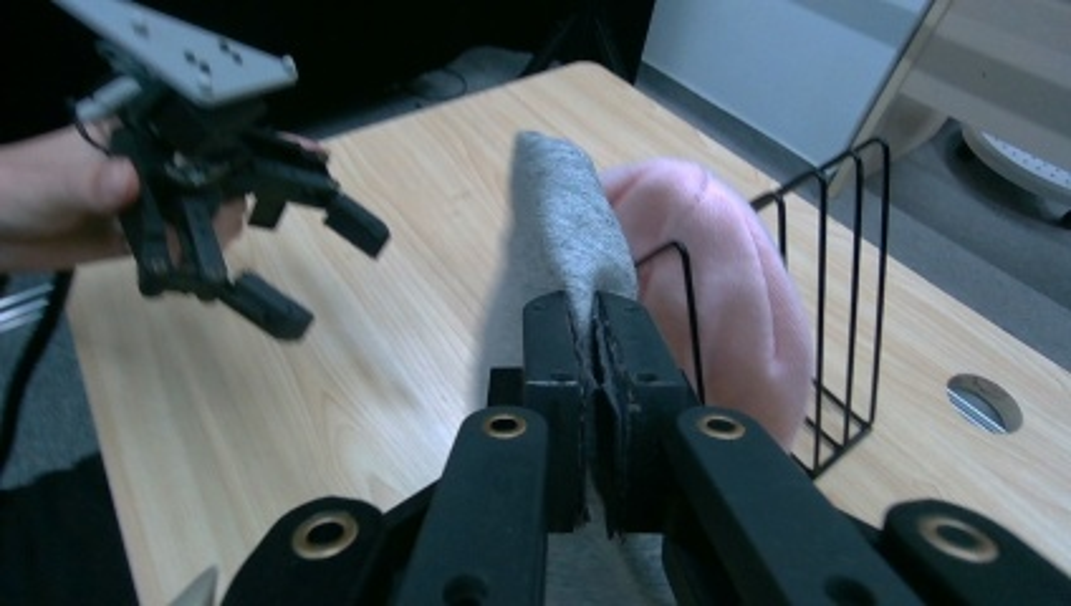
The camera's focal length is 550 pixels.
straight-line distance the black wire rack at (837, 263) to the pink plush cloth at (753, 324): 316 millimeters
